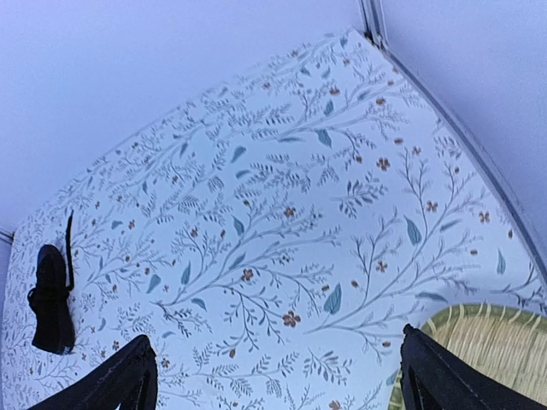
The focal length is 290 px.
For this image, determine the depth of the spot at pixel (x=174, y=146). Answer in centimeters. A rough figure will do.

50 centimeters

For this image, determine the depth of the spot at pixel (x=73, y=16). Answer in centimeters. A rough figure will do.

34 centimeters

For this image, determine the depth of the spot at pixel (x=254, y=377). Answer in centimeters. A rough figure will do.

28 centimeters

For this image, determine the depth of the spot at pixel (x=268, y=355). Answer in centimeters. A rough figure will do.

28 centimeters

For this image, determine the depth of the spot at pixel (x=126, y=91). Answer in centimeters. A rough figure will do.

49 centimeters

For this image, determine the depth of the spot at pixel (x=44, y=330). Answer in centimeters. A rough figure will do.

38 centimeters

